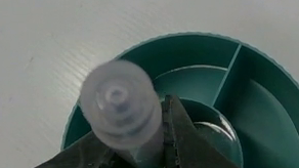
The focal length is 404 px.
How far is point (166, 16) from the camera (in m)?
0.35
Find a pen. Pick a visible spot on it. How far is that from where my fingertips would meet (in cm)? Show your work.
Where the fingertips would meet: at (150, 105), depth: about 14.9 cm
Pen: at (124, 103), depth: about 7.8 cm
Ahead = object depth - fingertip depth = 7.8 - 14.9 = -7.1 cm
Right of the fingertips: about -0.2 cm
Down from the fingertips: about -0.9 cm
Distance = sqrt(ahead^2 + right^2 + down^2) = sqrt((-7.1)^2 + (-0.2)^2 + (-0.9)^2) = 7.2 cm
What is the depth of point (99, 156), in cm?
8.9
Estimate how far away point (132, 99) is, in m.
0.08
